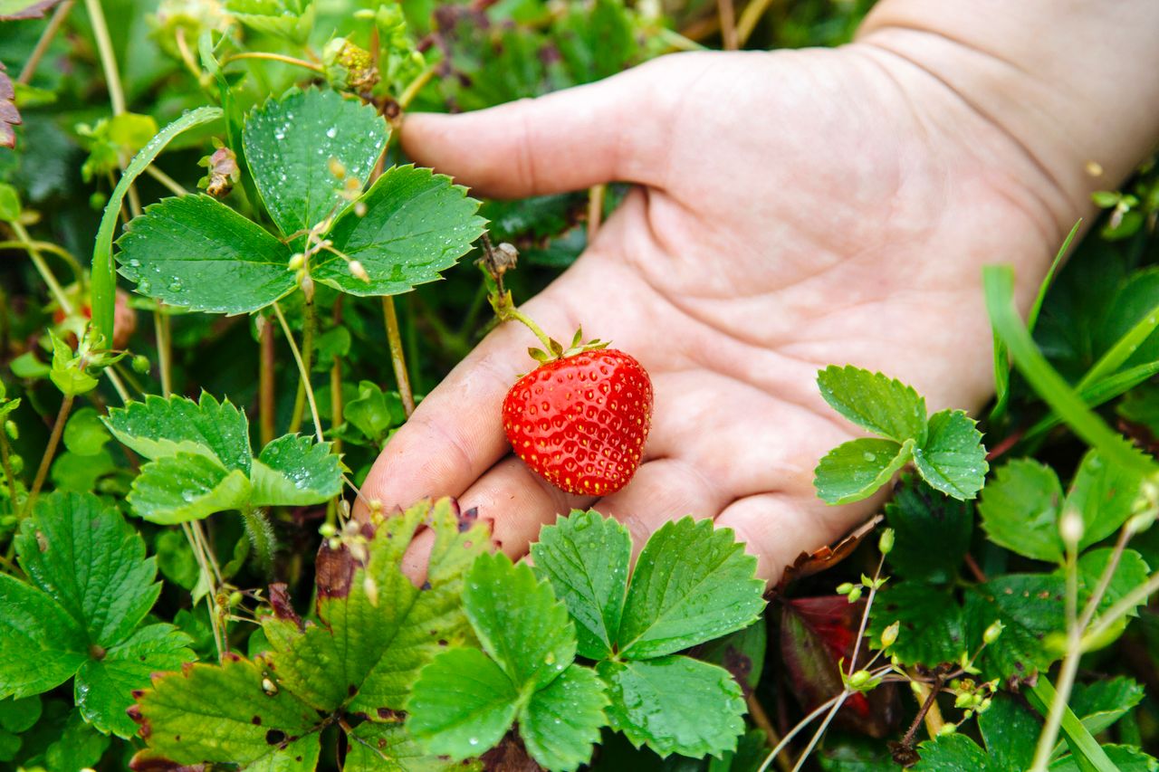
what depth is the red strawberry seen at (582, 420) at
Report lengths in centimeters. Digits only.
19.9

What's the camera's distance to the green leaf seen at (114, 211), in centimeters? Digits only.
19.6

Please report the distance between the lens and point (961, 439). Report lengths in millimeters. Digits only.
197

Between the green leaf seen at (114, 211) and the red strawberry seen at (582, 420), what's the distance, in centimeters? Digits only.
9.1

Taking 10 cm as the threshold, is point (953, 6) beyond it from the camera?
yes

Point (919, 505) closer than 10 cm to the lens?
no

